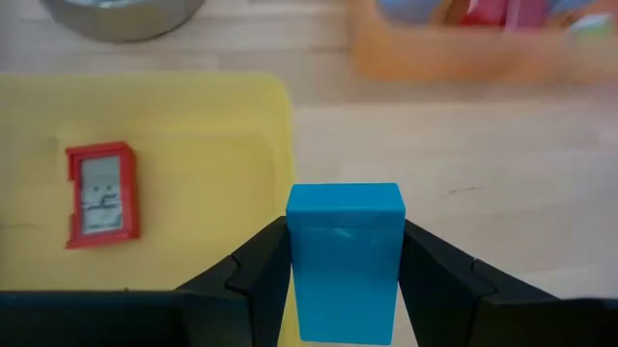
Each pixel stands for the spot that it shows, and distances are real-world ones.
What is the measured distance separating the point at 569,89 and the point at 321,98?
22.9cm

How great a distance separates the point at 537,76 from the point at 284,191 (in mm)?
236

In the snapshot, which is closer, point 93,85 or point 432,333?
point 432,333

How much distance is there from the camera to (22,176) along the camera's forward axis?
19.1 centimetres

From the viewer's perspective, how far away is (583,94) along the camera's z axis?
28.0 centimetres

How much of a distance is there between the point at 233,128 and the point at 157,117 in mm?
51

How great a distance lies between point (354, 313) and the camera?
0.107m

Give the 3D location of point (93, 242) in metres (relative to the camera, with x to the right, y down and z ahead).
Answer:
(-0.129, 0.039, 0.182)

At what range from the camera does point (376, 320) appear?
0.108m

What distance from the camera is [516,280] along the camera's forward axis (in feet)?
0.208

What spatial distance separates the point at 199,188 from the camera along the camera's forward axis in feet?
0.687

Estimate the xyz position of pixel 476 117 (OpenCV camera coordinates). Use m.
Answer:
(0.136, -0.049, 0.257)

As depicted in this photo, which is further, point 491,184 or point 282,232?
point 491,184

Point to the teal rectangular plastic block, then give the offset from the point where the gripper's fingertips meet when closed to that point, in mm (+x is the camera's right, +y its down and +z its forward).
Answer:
[345, 260], offset (0, 7, -13)

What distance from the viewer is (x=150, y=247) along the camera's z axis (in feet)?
0.642

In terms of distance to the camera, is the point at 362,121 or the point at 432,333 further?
the point at 362,121

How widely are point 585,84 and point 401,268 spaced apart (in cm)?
31.2

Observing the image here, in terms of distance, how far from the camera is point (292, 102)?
0.237m
